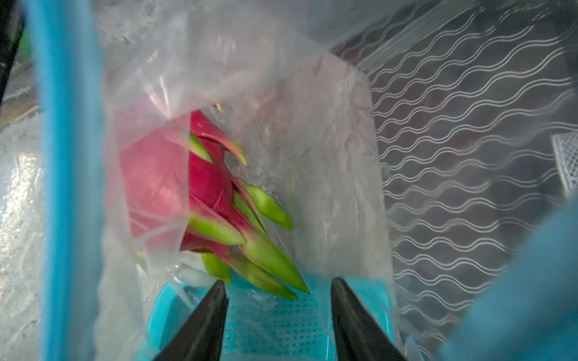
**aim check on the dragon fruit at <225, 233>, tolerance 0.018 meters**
No.

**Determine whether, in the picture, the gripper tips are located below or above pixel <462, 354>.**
Above.

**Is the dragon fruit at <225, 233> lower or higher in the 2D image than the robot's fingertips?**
Higher.

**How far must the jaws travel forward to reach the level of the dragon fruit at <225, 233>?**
1.8 inches.

